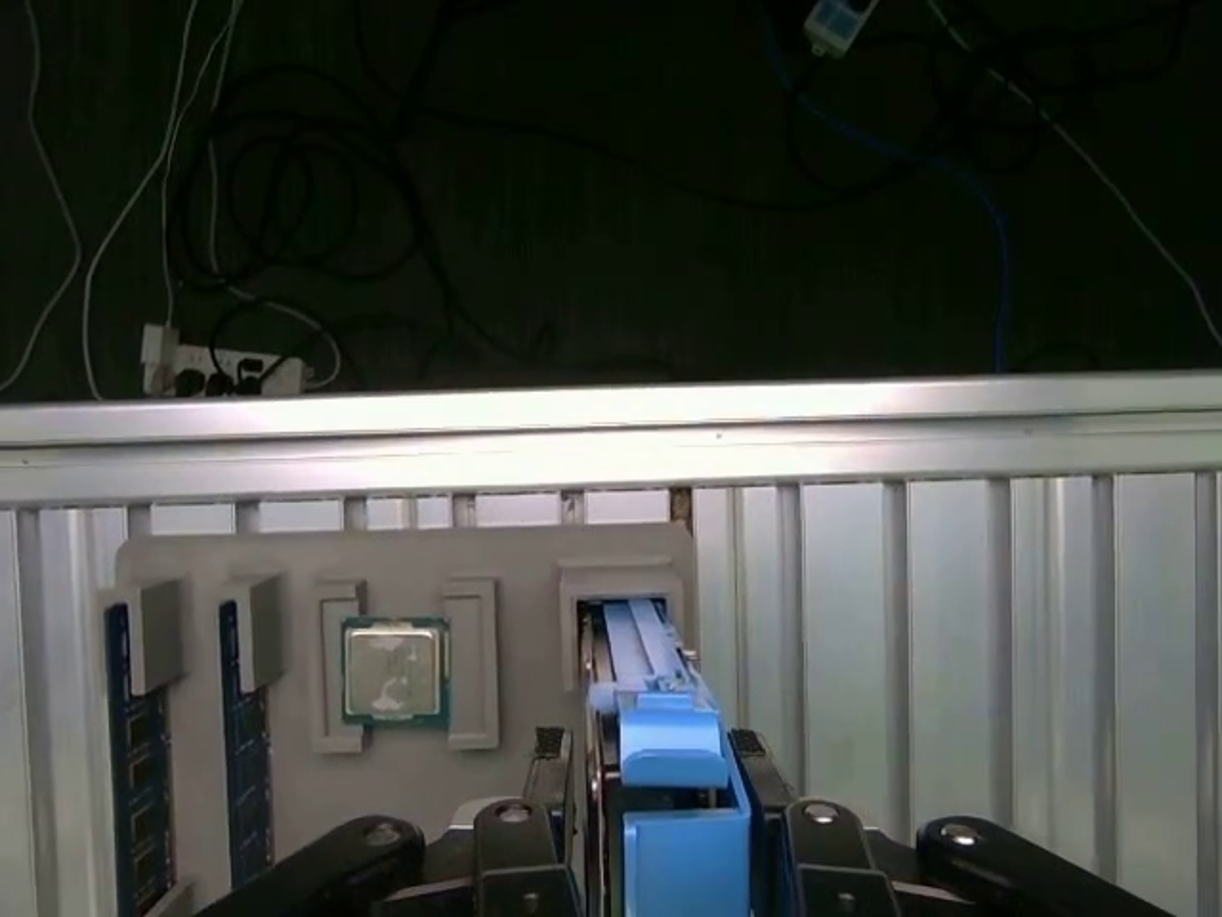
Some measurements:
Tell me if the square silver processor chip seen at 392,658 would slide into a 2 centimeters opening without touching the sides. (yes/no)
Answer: No.
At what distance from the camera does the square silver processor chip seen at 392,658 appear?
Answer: About 25.6 centimeters.
